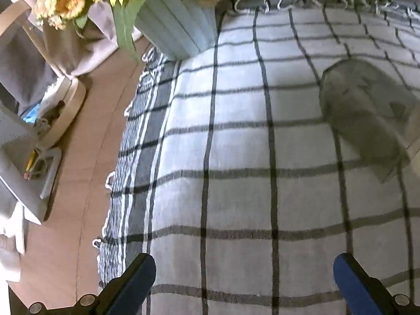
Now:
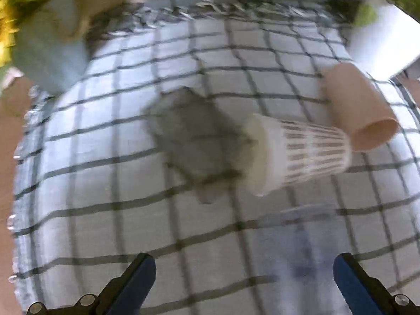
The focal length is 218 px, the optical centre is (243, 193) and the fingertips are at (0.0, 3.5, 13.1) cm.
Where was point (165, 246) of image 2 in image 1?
[331, 225]
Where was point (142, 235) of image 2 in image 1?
[302, 210]
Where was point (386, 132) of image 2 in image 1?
out of view
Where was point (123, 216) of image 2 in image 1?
[278, 186]
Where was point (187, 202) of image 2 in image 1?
[355, 180]
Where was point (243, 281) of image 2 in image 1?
[405, 273]
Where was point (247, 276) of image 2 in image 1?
[408, 268]
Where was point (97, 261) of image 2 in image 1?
[234, 235]
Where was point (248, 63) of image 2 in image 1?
[390, 55]
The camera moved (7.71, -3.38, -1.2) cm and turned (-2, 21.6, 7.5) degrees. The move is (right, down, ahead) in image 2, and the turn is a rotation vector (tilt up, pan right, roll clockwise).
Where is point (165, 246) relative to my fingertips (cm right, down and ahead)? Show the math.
In image 1: (331, 225)
Lens distortion: too large to triangulate
Depth: about 18.3 cm
Right of the camera: about -7.0 cm
Down from the camera: about 4.8 cm
From the fingertips = (right, down, depth) - fingertips = (-7.0, 4.8, 18.3) - (0.0, 3.5, 13.1) = (-7.0, 1.3, 5.2) cm
Between the fingers? no
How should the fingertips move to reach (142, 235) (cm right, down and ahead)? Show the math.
In image 1: (302, 210)
Lens distortion: too large to triangulate
Depth: about 18.4 cm
Right of the camera: about -9.3 cm
Down from the camera: about 3.9 cm
From the fingertips = (right, down, depth) - fingertips = (-9.3, 3.9, 18.4) - (0.0, 3.5, 13.1) = (-9.3, 0.4, 5.3) cm
Between the fingers? no
